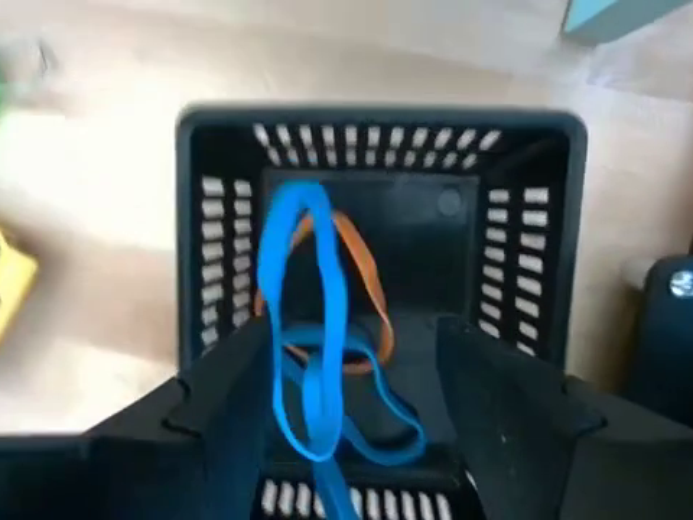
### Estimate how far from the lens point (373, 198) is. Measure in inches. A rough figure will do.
Approximately 7in.

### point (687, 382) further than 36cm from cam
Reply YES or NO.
NO

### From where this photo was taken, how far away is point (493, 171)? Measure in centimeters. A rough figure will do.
Close to 17cm.

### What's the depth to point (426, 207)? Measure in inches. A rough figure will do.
Looks like 7in.

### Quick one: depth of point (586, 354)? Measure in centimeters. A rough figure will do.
I'd estimate 19cm.

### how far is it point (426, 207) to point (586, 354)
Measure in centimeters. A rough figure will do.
Somewhere around 9cm.

